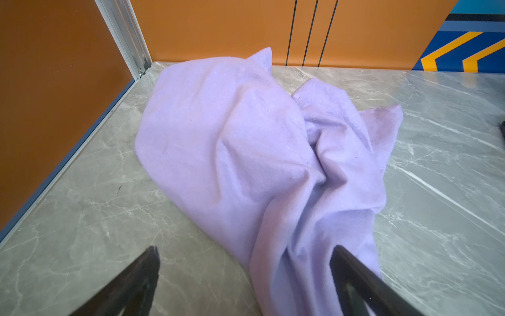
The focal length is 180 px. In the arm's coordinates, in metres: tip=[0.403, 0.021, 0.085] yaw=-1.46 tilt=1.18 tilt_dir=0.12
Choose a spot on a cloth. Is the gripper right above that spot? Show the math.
Cloth: at (269, 162)
Going straight down, the gripper lands at: (245, 280)
Offset right in the image ≈ 0.021 m
Offset up in the image ≈ 0.074 m
Image right, in the arm's axes = (cos(yaw), sin(yaw)) = (cos(-1.46), sin(-1.46)) = (0.111, -0.994)
Image up, in the arm's axes = (-sin(yaw), cos(yaw)) = (0.994, 0.111)
Move = offset right × image right + offset up × image up = 0.021 × (0.111, -0.994) + 0.074 × (0.994, 0.111) = (0.076, -0.013) m
New position = tip + move = (0.403, 0.021) + (0.076, -0.013) = (0.479, 0.008) m
Length of the move = √(0.076² + (-0.013)²) = 0.077 m
Lined up (within 0.02 m)? 0.077 ≥ 0.02, so no
